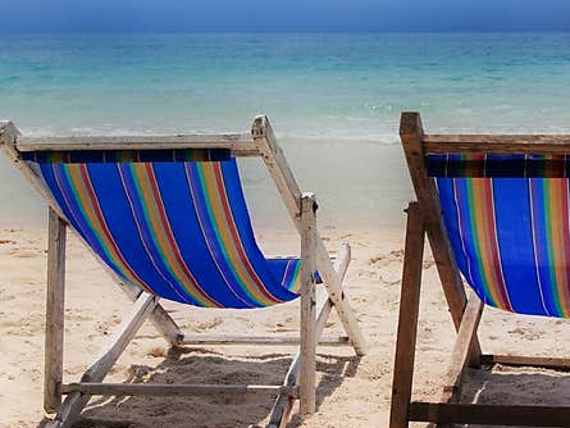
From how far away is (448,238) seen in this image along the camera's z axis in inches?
119

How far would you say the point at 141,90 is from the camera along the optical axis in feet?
70.5

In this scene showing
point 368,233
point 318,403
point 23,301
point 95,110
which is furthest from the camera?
point 95,110

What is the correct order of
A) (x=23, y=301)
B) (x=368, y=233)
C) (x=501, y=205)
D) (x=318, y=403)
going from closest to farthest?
(x=501, y=205) → (x=318, y=403) → (x=23, y=301) → (x=368, y=233)

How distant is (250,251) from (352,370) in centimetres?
92

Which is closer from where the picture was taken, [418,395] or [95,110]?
[418,395]

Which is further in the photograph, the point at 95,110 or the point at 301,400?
the point at 95,110

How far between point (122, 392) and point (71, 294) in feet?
5.71

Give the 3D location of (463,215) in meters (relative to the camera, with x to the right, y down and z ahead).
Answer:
(0.50, 0.01, 2.93)

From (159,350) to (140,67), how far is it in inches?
937

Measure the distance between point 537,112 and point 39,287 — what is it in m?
12.7

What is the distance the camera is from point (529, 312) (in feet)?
10.5

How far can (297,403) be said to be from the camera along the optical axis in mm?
3511

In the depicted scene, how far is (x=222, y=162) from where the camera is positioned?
295cm

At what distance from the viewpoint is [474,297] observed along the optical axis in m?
3.79

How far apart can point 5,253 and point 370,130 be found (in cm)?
797

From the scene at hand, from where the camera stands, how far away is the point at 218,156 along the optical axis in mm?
2950

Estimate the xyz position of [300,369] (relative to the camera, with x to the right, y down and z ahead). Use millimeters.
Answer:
(49, 490, 3318)

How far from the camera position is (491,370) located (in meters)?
3.78

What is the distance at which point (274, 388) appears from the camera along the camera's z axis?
3.19 metres

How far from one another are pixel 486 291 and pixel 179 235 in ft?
3.06

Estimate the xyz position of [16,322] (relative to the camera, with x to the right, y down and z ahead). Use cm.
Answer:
(-111, 45, 449)
